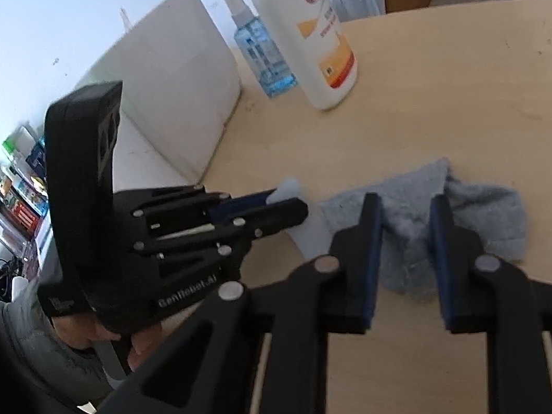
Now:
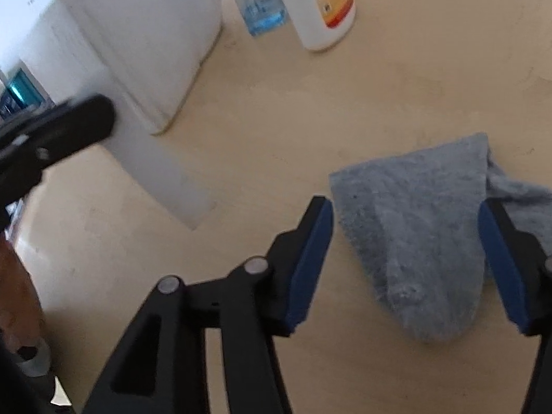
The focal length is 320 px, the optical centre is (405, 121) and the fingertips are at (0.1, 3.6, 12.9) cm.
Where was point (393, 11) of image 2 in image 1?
[391, 65]
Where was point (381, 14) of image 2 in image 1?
[380, 69]
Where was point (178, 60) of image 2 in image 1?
[203, 122]
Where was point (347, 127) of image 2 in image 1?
[351, 173]
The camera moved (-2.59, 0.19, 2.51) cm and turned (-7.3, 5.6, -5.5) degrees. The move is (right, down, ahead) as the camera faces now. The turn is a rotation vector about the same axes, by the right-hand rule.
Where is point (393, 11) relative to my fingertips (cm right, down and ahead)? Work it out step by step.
In image 1: (391, 65)
Lens distortion: small
With the camera's turn undone = (391, 65) rotated by (7.3, -5.6, 5.5) degrees = (366, 18)
Disparity in x = 366 - 393 = -27 px
Pixels from centre = 366 - 405 = -39 px
Depth = (focal length · move right - pixels from centre · move ahead) / disparity = (320 · (-2.59) - (-39) · 2.51) / (-27) = (-828.8 - (-97.89)) / (-27) = -730.91 / (-27) = 27.1 cm
Right of the camera ≈ -1.0 cm
Down from the camera ≈ -9.8 cm
From the fingertips = (right, down, depth) - fingertips = (-1.0, -9.8, 27.1) - (0.1, 3.6, 12.9) = (-1.1, -13.4, 14.2) cm
Between the fingers? no
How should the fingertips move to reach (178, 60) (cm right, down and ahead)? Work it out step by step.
In image 1: (203, 122)
Lens distortion: too large to triangulate
Depth by eye ≈ 24.3 cm
Right of the camera ≈ -21.5 cm
Down from the camera ≈ -5.8 cm
From the fingertips = (right, down, depth) - fingertips = (-21.5, -5.8, 24.3) - (0.1, 3.6, 12.9) = (-21.6, -9.4, 11.4) cm
Between the fingers? no
